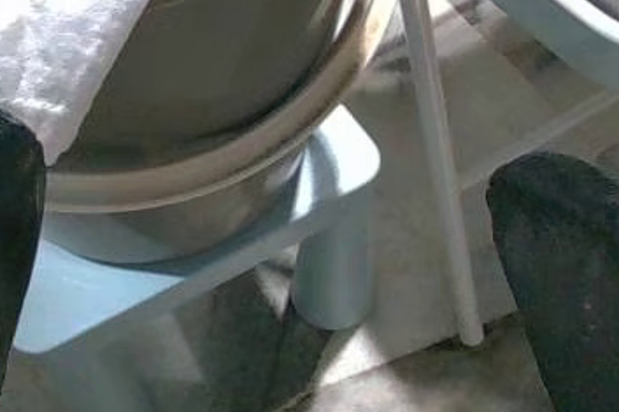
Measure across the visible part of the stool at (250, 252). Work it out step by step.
True span ≈ 27.1 cm
Opposite edges: (42, 371), (373, 183)
Span in pixels = √((373 - 42)² + (371 - 183)²) = 381 px
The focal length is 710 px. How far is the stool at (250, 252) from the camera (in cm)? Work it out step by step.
Distance from the camera = focal length × true span / span in pixels = 710 × 27.1 / 381 = 50.5 cm
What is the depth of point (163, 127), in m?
0.301
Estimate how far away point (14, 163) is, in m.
0.091
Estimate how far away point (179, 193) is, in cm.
31.8
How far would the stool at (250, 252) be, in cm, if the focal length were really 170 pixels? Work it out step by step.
Distance from the camera = focal length × true span / span in pixels = 170 × 27.1 / 381 = 12.1 cm
